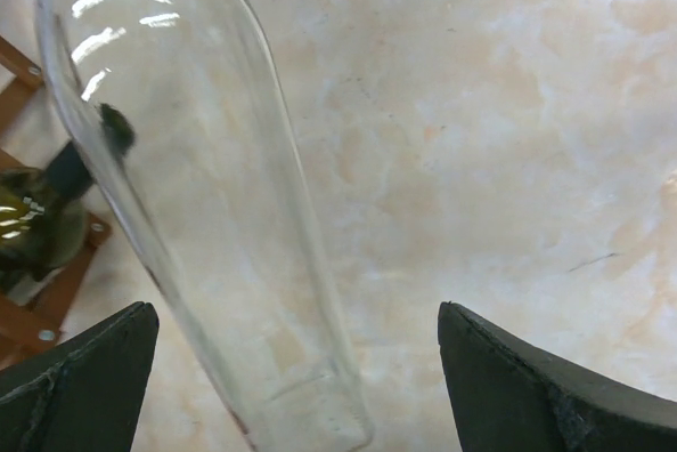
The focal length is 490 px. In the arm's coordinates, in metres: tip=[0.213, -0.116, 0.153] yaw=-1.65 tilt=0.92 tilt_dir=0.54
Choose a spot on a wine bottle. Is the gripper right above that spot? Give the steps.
Wine bottle: pixel (14, 237)
Spot straight below the gripper: (456, 258)
Gap right in the image ≈ -0.243 m
Gap up in the image ≈ 0.003 m
Image right, in the arm's axes = (cos(yaw), sin(yaw)) = (cos(-1.65), sin(-1.65)) = (-0.079, -0.997)
Image up, in the arm's axes = (-sin(yaw), cos(yaw)) = (0.997, -0.079)
Move = gap right * image right + gap up * image up = -0.243 * (-0.079, -0.997) + 0.003 * (0.997, -0.079) = (0.022, 0.242) m
Target = tip + move = (0.213, -0.116) + (0.022, 0.242) = (0.235, 0.126) m
Length of the move = sqrt(0.022^2 + 0.242^2) = 0.243 m
Lined up (within 0.02 m)? 0.243 >= 0.02, so no
